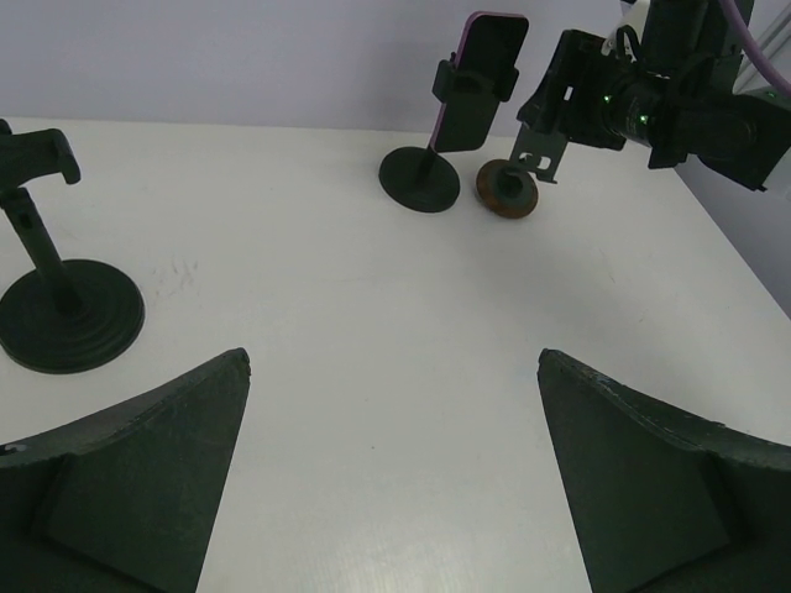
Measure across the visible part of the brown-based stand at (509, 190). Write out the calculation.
Real size ≈ 9.3 cm
Opposite edges: (479, 170), (534, 207)
Size in pixels = √((534 − 479)² + (207 − 170)²) = 66 px
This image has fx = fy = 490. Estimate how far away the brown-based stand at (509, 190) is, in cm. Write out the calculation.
Distance = focal length × real size ÷ size in pixels = 490 × 9.3 ÷ 66 = 69.0 cm
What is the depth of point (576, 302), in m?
0.615
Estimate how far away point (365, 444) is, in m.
0.442
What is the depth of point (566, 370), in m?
0.125
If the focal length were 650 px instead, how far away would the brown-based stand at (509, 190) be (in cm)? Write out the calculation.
Distance = focal length × real size ÷ size in pixels = 650 × 9.3 ÷ 66 = 91.6 cm
